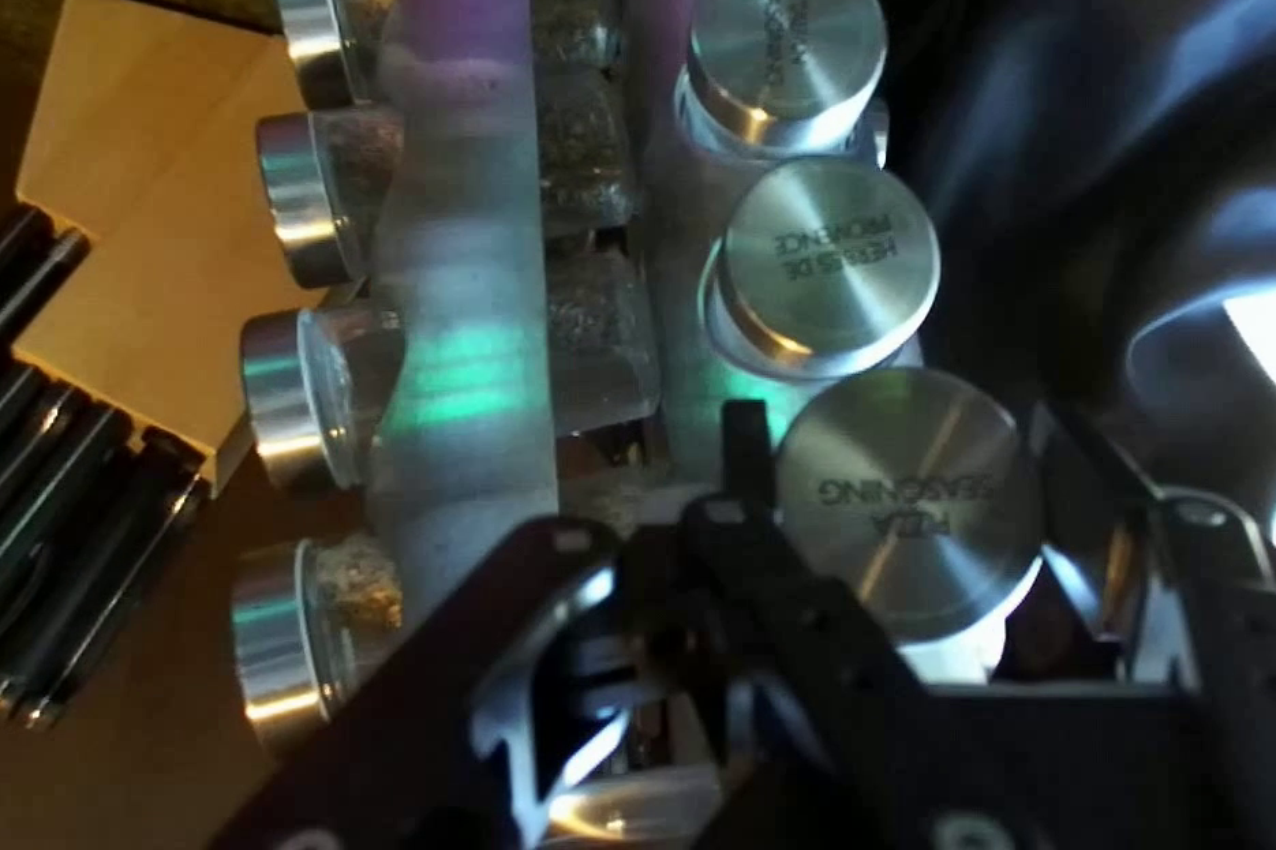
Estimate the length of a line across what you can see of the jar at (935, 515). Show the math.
Physical size ≈ 4.2 cm
Edge pixels: (817, 398), (1019, 598)
Size in the image = √((1019 − 817)² + (598 − 398)²) = 284 px
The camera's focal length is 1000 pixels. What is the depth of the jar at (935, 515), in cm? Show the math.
Depth = focal length × physical size ÷ size in the image = 1000 × 4.2 ÷ 284 = 14.8 cm
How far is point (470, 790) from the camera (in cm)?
8.4
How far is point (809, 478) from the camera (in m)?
0.15
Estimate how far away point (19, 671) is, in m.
0.39
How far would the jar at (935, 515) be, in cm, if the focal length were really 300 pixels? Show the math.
Depth = focal length × physical size ÷ size in the image = 300 × 4.2 ÷ 284 = 4.4 cm
